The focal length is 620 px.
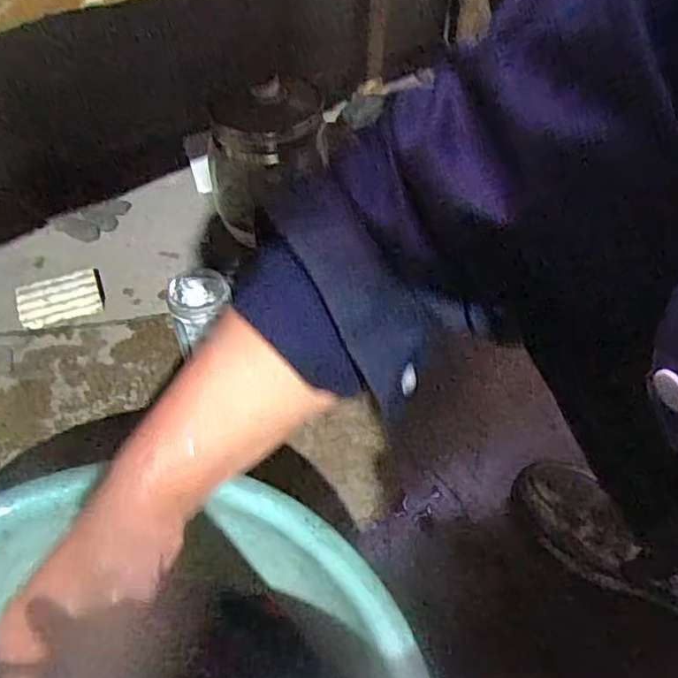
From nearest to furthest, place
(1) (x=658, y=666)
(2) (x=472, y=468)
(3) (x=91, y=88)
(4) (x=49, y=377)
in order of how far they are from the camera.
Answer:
(1) (x=658, y=666)
(2) (x=472, y=468)
(4) (x=49, y=377)
(3) (x=91, y=88)

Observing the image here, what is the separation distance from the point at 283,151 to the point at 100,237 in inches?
11.65

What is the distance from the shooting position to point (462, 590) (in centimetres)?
55.0

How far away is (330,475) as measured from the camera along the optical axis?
2.010 feet

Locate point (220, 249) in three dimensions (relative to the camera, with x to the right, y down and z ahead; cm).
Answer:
(-15.6, -11.7, 81.0)

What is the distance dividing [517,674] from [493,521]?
0.126 m

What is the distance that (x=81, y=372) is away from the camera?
69.1 centimetres

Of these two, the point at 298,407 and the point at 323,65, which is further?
the point at 323,65

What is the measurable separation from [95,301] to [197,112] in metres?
0.332

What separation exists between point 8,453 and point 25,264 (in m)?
0.292

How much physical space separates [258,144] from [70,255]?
0.994 ft

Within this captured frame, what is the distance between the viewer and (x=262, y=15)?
0.736m

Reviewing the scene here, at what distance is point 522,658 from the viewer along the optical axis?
52.1 cm

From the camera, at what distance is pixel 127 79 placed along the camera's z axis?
2.620 feet

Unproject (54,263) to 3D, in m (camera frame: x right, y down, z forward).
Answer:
(-0.375, -0.099, 0.808)

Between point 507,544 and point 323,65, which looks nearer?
point 507,544

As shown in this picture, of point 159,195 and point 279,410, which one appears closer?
point 279,410

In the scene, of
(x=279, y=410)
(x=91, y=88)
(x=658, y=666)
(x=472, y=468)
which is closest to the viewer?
(x=279, y=410)

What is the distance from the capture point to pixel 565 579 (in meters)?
0.549

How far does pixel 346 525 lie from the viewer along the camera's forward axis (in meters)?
0.598

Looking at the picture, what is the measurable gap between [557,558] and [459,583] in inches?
3.50

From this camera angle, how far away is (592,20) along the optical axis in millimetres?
208

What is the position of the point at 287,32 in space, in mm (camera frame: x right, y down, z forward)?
(-67, -401, 803)
